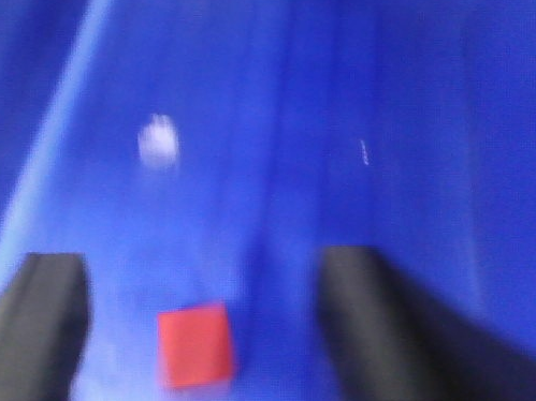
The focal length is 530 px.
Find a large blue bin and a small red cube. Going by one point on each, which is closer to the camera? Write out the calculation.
Large blue bin: pixel (333, 53), depth ≈ 40.6 cm
Small red cube: pixel (197, 355), depth ≈ 29.1 cm
Depths: 29.1 < 40.6
Closer to the camera: small red cube
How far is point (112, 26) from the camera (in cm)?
42.7
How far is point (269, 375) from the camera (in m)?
0.295
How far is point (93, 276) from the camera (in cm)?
32.7
